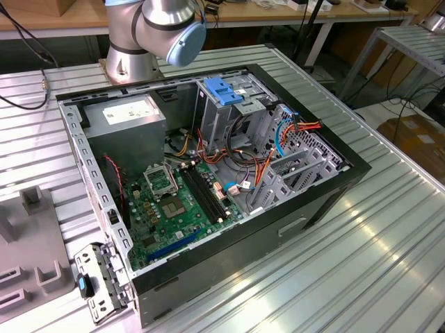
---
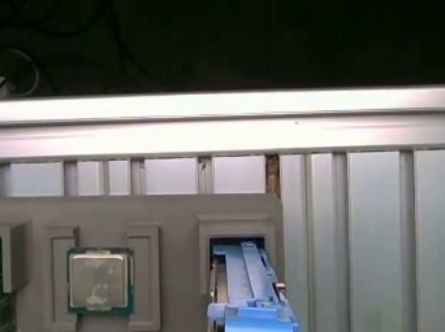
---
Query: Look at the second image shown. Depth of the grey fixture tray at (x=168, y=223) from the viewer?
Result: 296 mm
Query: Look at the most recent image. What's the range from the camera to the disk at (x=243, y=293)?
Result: 181 mm
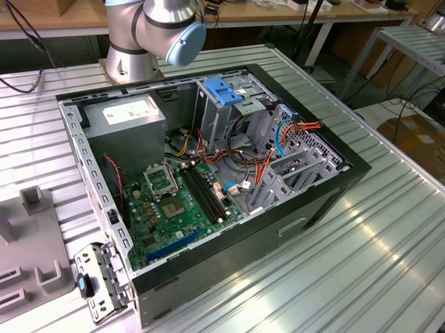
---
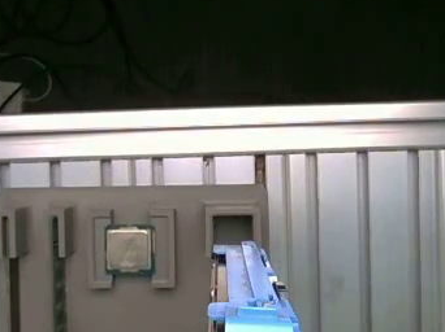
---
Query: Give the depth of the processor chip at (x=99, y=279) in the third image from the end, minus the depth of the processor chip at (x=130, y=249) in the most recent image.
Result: -96 mm
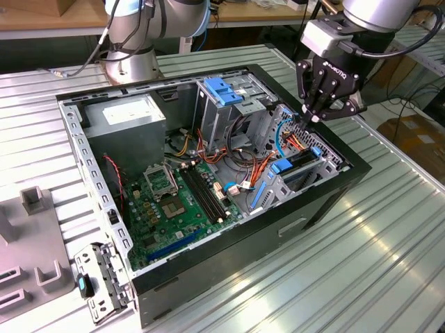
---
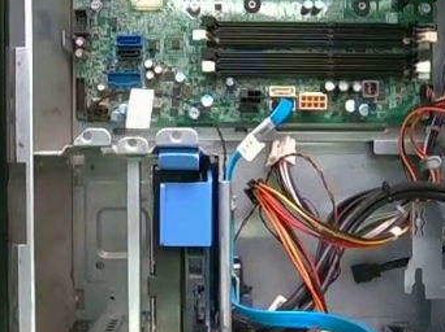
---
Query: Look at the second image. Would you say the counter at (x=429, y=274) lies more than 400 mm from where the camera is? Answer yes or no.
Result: no
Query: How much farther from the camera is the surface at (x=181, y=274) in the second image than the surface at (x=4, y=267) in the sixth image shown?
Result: 104 mm
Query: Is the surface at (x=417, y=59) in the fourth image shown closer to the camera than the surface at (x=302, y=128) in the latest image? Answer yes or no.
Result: no
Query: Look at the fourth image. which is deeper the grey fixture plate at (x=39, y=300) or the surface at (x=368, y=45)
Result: the surface at (x=368, y=45)
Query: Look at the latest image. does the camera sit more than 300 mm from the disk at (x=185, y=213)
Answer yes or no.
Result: no
